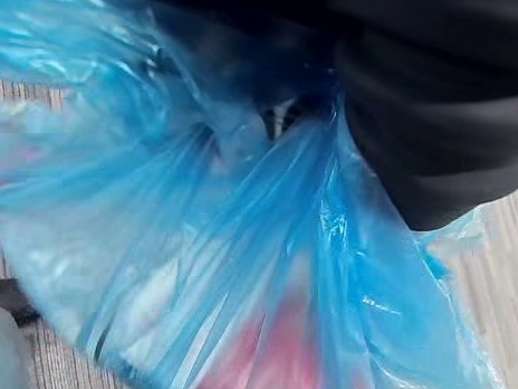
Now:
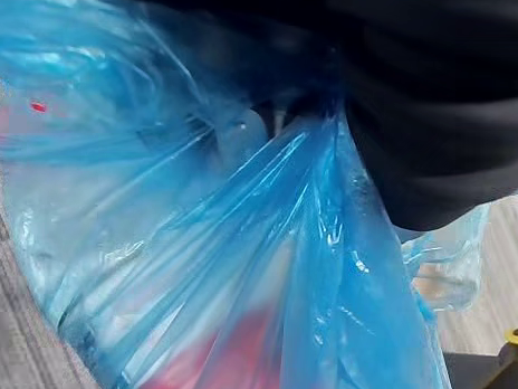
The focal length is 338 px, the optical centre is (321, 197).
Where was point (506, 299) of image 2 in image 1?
out of view
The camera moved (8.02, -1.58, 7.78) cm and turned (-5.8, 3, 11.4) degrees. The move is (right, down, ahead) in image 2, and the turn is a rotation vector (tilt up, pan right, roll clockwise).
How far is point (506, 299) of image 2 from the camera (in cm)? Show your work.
Same point in image 1: out of view, so can't triangulate
Estimated depth ≈ 102.1 cm
